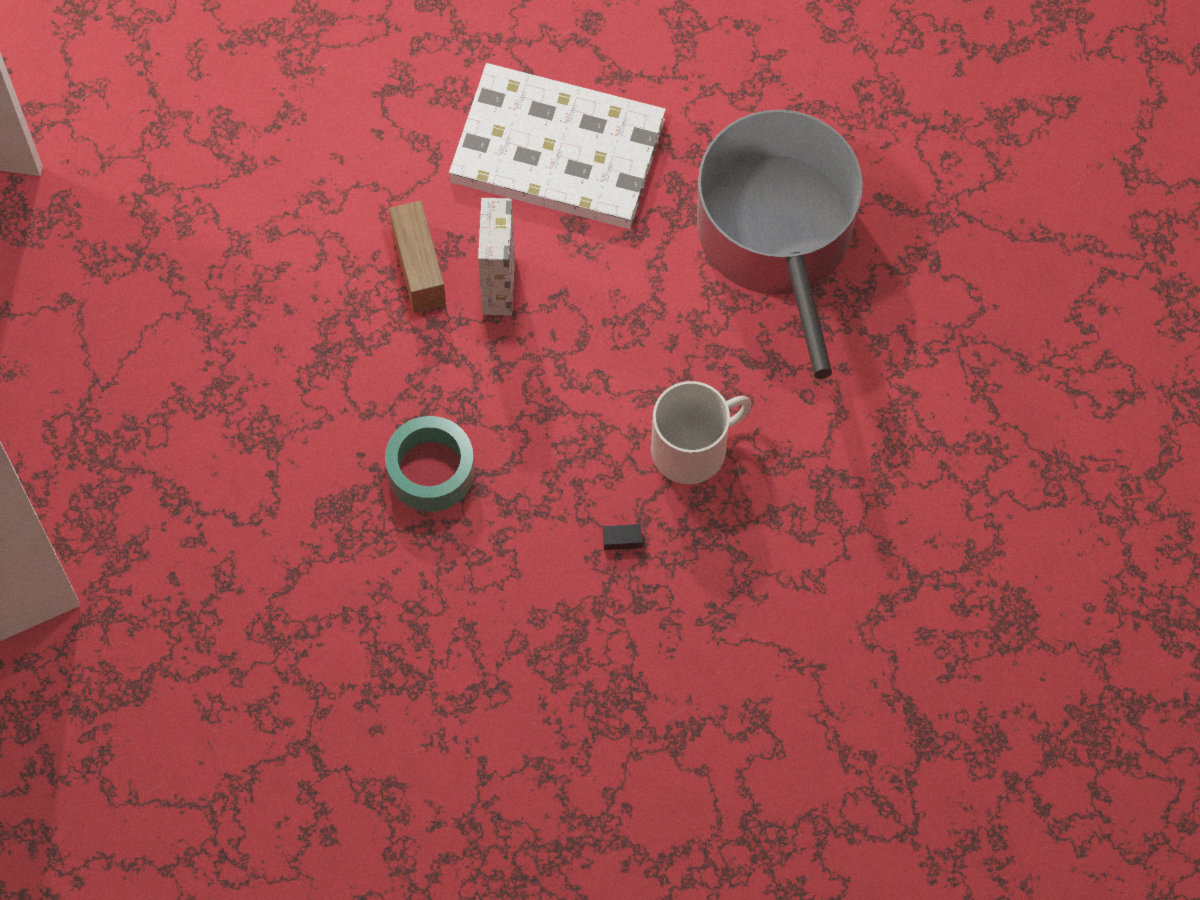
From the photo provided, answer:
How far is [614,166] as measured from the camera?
368.3 cm

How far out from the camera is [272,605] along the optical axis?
3.496 m

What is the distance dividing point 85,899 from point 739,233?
1.138 m

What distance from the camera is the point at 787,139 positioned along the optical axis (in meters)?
3.676

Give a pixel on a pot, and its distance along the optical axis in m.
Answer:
[780,209], 3.689 m

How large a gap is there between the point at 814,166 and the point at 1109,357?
44.1 cm

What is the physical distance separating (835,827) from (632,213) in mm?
809

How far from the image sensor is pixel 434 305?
11.916 feet

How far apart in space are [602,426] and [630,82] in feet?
1.561

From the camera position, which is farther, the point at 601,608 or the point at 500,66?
the point at 500,66

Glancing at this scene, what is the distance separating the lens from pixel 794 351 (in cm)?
362.2

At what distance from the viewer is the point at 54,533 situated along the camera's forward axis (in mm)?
3528

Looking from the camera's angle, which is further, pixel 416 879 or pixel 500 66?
pixel 500 66

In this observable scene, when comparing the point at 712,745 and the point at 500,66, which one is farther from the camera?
the point at 500,66

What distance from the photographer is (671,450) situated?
3472 millimetres

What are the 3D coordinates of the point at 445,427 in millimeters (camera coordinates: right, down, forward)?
(-185, -27, 3530)

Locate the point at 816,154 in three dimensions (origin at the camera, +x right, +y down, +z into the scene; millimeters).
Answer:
(271, -370, 3681)

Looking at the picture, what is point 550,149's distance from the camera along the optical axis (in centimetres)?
369.1
